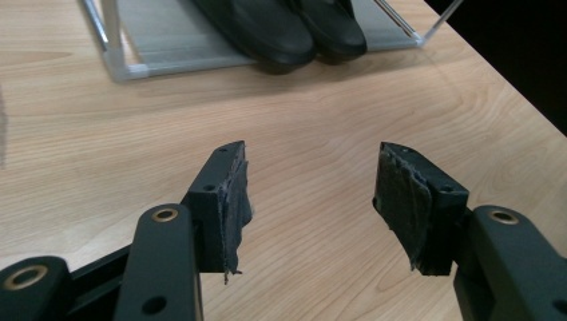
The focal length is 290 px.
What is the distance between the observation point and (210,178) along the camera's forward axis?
80 mm

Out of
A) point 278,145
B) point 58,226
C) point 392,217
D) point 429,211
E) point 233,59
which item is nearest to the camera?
point 429,211

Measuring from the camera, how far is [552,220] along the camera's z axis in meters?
0.36

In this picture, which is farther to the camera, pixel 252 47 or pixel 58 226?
pixel 252 47

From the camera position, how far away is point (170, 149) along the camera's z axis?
22.1 cm

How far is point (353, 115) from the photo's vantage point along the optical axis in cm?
32.5

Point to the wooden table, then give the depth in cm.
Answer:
[321,134], 29.0 cm

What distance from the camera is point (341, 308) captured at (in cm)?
20.4

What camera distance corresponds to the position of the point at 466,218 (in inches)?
2.91

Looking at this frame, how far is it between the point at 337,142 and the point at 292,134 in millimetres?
49

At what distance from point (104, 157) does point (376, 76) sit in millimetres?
330

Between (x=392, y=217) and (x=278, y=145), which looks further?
(x=278, y=145)

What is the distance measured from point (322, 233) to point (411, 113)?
8.93 inches

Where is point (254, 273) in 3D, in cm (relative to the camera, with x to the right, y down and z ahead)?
(-1.9, 7.6, 19.4)

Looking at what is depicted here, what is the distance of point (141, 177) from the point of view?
0.20m

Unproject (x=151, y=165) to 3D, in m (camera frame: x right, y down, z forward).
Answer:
(-0.095, 0.003, 0.208)

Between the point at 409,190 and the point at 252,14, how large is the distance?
26.6 cm

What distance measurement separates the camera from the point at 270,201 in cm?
22.9
